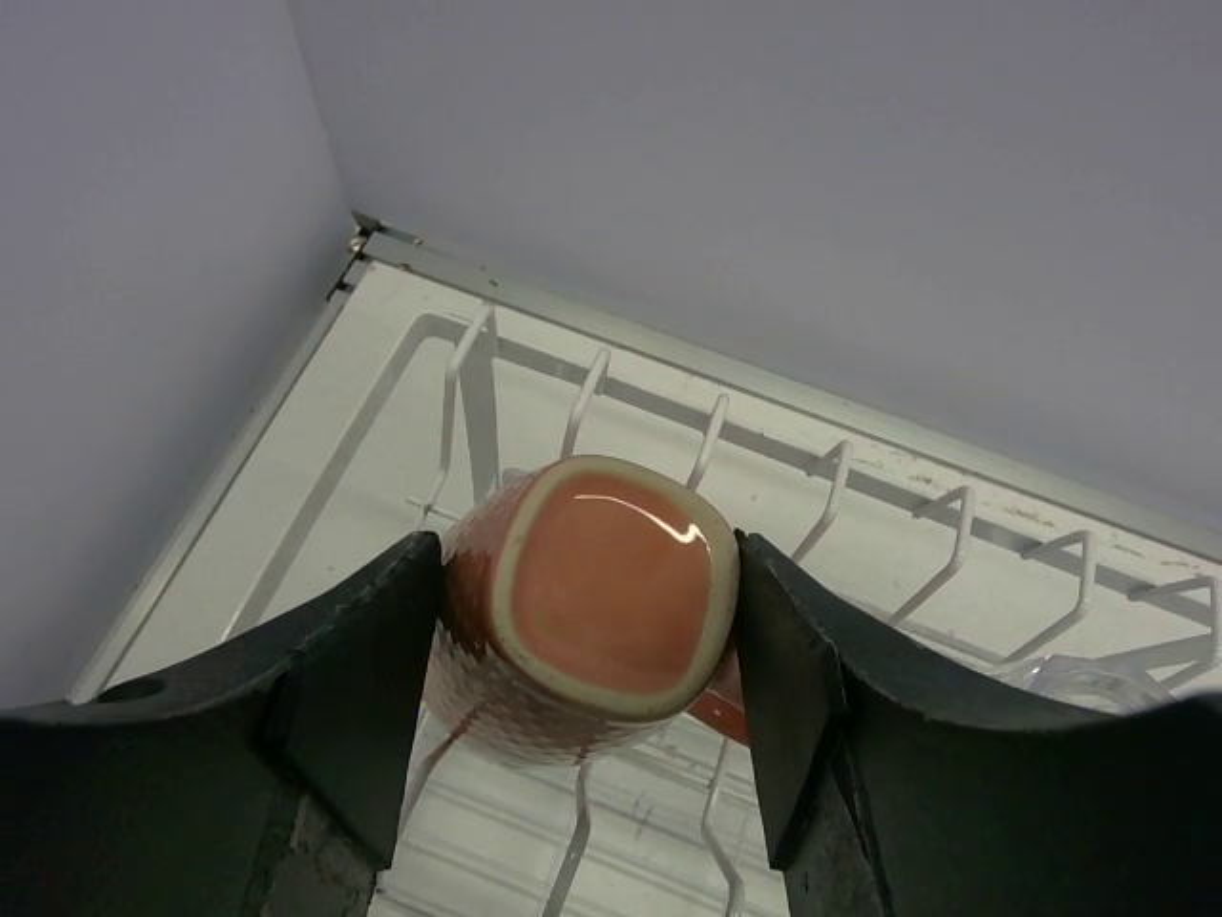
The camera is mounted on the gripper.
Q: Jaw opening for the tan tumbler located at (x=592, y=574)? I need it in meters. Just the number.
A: 0.051
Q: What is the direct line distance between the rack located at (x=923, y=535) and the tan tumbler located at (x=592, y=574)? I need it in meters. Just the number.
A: 0.428
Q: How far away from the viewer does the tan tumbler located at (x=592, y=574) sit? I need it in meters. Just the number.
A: 0.128
